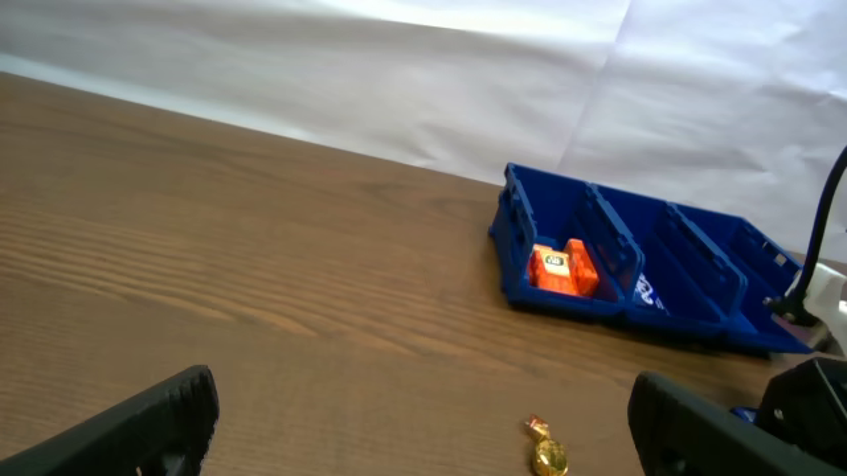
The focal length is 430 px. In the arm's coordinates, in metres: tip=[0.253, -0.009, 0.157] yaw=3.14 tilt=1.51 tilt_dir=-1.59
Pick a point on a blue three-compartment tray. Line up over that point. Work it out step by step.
Blue three-compartment tray: pixel (692, 269)
Going straight down, the gripper lands: below the image
Error right in the image ≈ 0.290 m
Error up in the image ≈ 0.301 m
Image right, in the arm's axes = (cos(yaw), sin(yaw)) = (cos(3.14), sin(3.14)) = (-1.000, 0.002)
Image up, in the arm's axes = (-sin(yaw), cos(yaw)) = (-0.002, -1.000)
Move = error right × image right + error up × image up = 0.290 × (-1.000, 0.002) + 0.301 × (-0.002, -1.000) = (-0.291, -0.300) m
New position = tip + move = (0.253, -0.009) + (-0.291, -0.300) = (-0.038, -0.309) m
Length of the move = √((-0.291)² + (-0.300)²) = 0.418 m
Lined up before the move (within 0.02 m)? 0.418 ≥ 0.02, so no
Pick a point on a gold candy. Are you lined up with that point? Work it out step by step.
Gold candy: pixel (548, 455)
Going straight down, the gripper lands: below the image
Error right in the image ≈ 0.116 m
Error up in the image ≈ 0.100 m
Image right, in the arm's axes = (cos(yaw), sin(yaw)) = (cos(3.14), sin(3.14)) = (-1.000, 0.002)
Image up, in the arm's axes = (-sin(yaw), cos(yaw)) = (-0.002, -1.000)
Move = error right × image right + error up × image up = 0.116 × (-1.000, 0.002) + 0.100 × (-0.002, -1.000) = (-0.116, -0.100) m
New position = tip + move = (0.253, -0.009) + (-0.116, -0.100) = (0.137, -0.109) m
Length of the move = √((-0.116)² + (-0.100)²) = 0.153 m
Lined up (within 0.02 m)? 0.153 ≥ 0.02, so no
